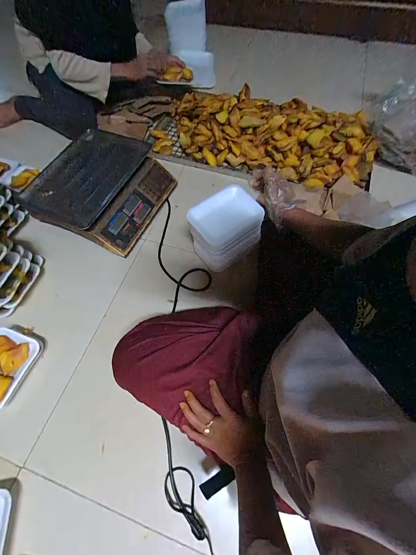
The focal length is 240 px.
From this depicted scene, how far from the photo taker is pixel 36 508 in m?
0.449

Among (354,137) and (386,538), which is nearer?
(386,538)

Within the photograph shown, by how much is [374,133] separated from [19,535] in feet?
4.377

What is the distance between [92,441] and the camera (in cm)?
51.0

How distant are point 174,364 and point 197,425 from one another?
102mm

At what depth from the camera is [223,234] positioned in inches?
21.45

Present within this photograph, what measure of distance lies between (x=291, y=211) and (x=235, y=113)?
0.496 m

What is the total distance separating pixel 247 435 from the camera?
0.360 meters

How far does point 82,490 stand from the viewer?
46.5cm

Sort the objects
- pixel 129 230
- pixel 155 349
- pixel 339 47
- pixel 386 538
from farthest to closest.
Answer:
pixel 339 47 > pixel 129 230 > pixel 155 349 > pixel 386 538

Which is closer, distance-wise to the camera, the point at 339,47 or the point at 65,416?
the point at 65,416

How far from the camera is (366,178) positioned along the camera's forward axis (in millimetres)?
741

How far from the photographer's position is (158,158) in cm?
84.7

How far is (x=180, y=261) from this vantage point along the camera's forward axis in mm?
692

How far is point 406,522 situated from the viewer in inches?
3.75

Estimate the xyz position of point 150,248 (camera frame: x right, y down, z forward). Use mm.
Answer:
(-169, -84, 704)

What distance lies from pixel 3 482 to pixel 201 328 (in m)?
0.494

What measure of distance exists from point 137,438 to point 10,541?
0.819ft

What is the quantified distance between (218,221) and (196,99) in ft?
2.018

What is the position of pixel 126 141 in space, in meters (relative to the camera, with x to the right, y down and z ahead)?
(-0.245, -0.407, 0.716)

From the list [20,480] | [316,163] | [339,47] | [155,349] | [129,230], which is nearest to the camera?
[155,349]

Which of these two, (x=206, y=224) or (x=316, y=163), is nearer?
(x=206, y=224)

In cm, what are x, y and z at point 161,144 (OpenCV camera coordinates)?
(-17.0, -48.4, 87.4)
